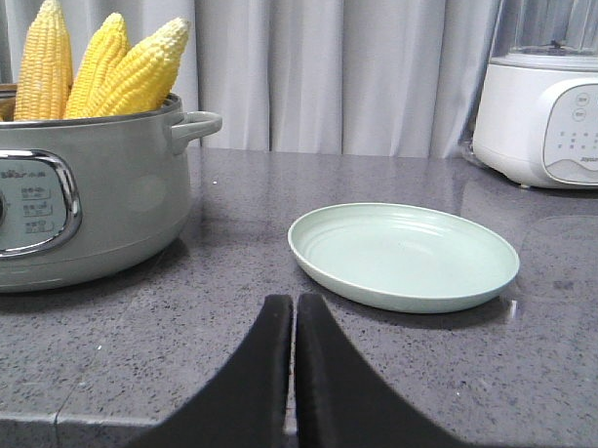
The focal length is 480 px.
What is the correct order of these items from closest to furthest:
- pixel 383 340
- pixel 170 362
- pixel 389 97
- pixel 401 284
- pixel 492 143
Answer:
pixel 170 362 → pixel 383 340 → pixel 401 284 → pixel 492 143 → pixel 389 97

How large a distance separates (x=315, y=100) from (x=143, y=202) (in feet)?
1.656

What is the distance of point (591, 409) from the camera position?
285 millimetres

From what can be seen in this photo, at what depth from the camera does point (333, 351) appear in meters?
0.090

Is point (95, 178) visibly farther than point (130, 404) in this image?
Yes

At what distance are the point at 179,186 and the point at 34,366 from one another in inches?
6.93

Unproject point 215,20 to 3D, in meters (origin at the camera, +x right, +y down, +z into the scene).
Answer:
(-0.137, -0.333, 0.783)

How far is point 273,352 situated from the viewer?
89 mm

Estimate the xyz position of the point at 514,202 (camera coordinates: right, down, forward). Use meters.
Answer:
(0.279, -0.028, 0.632)

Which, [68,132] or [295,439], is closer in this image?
[295,439]

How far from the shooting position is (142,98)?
1.234ft

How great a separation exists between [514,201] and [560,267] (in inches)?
7.82

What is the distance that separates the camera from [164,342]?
1.067 ft

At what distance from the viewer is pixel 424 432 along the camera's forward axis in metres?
0.066

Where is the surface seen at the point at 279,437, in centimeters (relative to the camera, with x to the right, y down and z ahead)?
(-0.3, 2.8, 6.4)

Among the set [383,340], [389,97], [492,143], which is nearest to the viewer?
[383,340]

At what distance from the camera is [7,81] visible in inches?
32.89

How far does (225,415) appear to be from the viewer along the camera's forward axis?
0.069 m

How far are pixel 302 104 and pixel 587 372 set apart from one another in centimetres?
61.9

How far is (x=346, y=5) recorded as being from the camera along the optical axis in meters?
0.761

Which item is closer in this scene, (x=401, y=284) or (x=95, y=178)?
(x=95, y=178)

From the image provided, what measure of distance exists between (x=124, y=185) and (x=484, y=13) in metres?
0.648

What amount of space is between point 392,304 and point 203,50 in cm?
60.9
